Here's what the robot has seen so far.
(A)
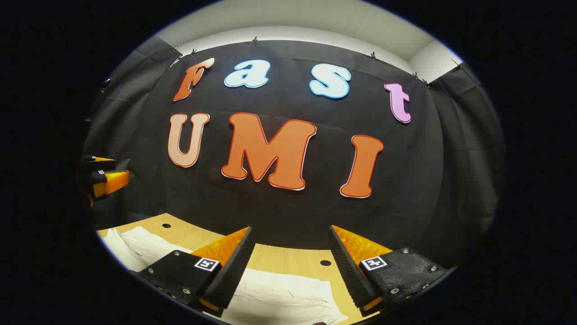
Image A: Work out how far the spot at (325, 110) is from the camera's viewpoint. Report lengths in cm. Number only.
54.0

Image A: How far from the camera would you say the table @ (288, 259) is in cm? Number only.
54.7

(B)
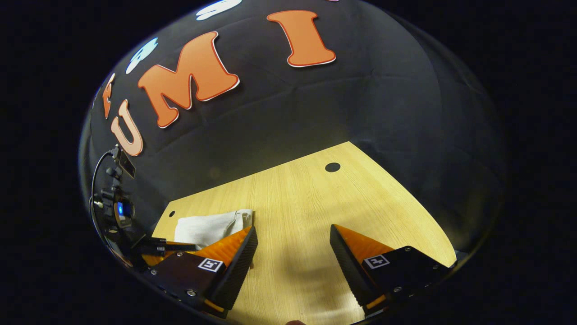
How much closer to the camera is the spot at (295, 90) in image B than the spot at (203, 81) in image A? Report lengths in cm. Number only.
12.3

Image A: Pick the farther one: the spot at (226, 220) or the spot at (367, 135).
spot at (226, 220)

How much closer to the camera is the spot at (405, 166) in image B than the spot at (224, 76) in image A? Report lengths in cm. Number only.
9.3

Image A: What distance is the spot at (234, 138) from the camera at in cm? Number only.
55.8

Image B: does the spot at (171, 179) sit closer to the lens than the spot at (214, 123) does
Nope

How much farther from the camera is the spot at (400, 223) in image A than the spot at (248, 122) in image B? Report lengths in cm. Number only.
13.0

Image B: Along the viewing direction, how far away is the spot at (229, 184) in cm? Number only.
65.2

